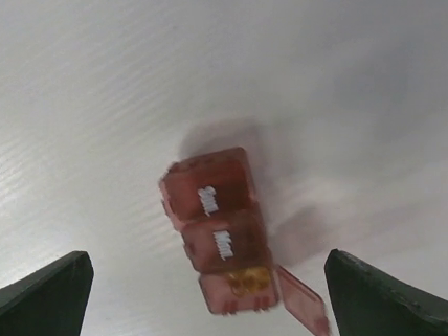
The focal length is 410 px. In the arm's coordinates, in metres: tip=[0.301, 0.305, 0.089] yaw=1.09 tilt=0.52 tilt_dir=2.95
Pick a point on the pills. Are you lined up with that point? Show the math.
Pills: pixel (246, 278)
Spot straight below the gripper: (224, 213)
Error right in the image ≈ 0.011 m
Error up in the image ≈ -0.038 m
Image right, in the arm's axes = (cos(yaw), sin(yaw)) = (cos(1.09), sin(1.09)) = (0.462, 0.887)
Image up, in the arm's axes = (-sin(yaw), cos(yaw)) = (-0.887, 0.462)
Move = error right · image right + error up · image up = 0.011 · (0.462, 0.887) + (-0.038) · (-0.887, 0.462) = (0.039, -0.008) m
Target = tip + move = (0.301, 0.305) + (0.039, -0.008) = (0.340, 0.297) m
Length of the move = √(0.039² + (-0.008)²) = 0.040 m
Lined up (within 0.02 m)? 0.040 ≥ 0.02, so no
